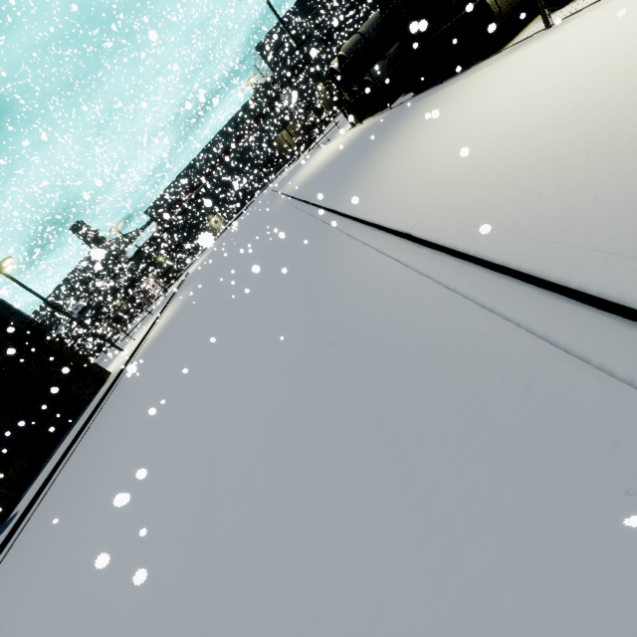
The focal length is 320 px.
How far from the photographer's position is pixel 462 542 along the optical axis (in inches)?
84.0

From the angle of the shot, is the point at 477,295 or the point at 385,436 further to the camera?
the point at 477,295

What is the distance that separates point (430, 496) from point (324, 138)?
3850 cm

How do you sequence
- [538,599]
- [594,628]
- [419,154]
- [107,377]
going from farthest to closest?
[107,377] → [419,154] → [538,599] → [594,628]

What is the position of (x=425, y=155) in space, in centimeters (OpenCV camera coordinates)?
(240, -365, 714)

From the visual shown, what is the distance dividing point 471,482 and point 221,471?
3.68m

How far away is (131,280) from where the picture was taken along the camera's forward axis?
59125mm

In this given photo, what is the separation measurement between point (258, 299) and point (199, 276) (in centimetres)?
2175

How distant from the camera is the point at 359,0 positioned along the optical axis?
49.9m

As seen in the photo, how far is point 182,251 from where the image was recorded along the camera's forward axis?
204 ft

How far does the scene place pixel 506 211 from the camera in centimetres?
374

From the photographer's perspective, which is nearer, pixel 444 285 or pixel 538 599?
pixel 538 599

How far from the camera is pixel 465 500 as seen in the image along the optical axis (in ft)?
7.47

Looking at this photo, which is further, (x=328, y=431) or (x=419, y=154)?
(x=419, y=154)

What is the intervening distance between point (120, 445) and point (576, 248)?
1142 centimetres

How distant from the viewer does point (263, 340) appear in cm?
717

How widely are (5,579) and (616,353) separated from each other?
547 inches

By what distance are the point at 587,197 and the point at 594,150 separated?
83cm

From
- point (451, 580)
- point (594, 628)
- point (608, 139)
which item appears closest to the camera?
point (594, 628)

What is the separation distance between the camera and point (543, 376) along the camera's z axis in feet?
8.10

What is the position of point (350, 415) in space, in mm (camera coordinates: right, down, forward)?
(372, 1115, 3658)

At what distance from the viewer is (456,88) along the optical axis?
934 centimetres

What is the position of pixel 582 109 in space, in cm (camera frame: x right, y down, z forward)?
(338, -267, 407)
